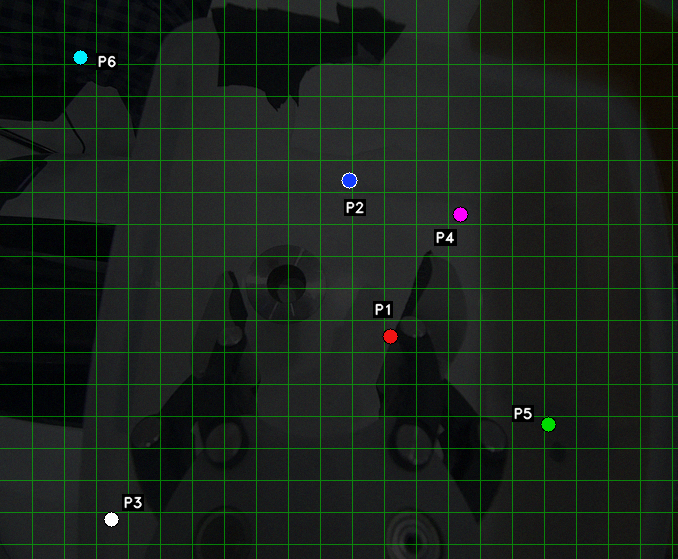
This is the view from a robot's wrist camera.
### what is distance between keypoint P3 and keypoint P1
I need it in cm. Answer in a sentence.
They're about 14.9 cm apart.

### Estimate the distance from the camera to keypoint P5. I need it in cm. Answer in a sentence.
It's 11.9 cm away.

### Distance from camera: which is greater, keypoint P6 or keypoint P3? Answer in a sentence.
My answer is keypoint P6.

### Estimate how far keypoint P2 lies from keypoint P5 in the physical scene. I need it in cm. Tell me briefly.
Estimated: 18.2 cm.

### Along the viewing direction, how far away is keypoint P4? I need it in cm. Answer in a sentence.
That's 18.6 cm.

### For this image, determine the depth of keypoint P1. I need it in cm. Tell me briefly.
Close to 16.9 cm.

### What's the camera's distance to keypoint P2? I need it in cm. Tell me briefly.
17.5 cm.

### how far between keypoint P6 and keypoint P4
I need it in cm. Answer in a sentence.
I get 49.0 cm.

